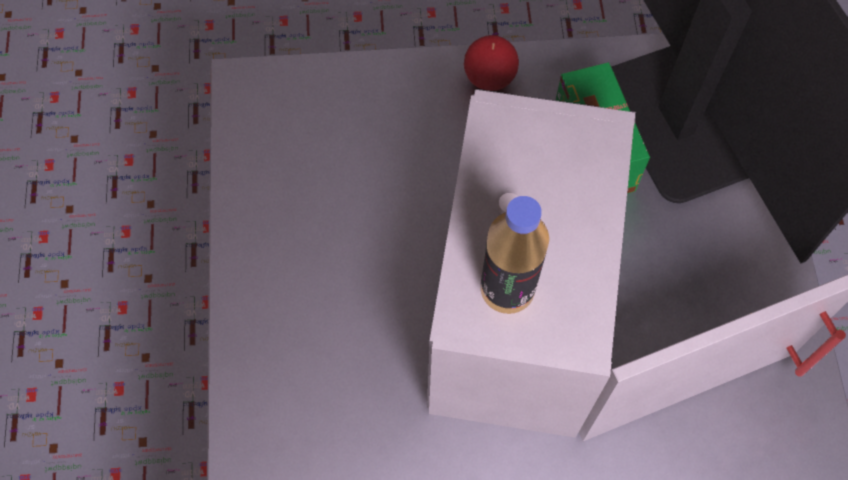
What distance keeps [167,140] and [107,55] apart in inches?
10.31

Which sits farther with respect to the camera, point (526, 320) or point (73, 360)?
point (73, 360)

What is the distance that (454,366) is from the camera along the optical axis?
109.7 centimetres

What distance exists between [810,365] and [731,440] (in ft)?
0.442

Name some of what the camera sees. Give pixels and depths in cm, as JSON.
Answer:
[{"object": "bottle", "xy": [514, 256], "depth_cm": 95.2}]

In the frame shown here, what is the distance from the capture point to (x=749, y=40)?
3.975ft

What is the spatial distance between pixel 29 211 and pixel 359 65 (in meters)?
1.040

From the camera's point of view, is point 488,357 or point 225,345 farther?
point 225,345

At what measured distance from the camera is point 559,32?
239.9 cm

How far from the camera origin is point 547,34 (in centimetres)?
239.7

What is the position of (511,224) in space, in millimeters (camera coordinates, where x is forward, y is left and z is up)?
(921, -75, 13)

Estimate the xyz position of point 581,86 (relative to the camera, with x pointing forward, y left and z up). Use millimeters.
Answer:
(1357, -199, 194)

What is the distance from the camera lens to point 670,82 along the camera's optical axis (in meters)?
1.381

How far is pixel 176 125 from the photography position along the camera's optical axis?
2.293 meters

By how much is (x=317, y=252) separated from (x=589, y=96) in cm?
39.5

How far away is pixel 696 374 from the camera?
117.2 cm

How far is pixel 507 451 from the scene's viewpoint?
4.139 feet

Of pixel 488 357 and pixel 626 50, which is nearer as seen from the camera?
pixel 488 357
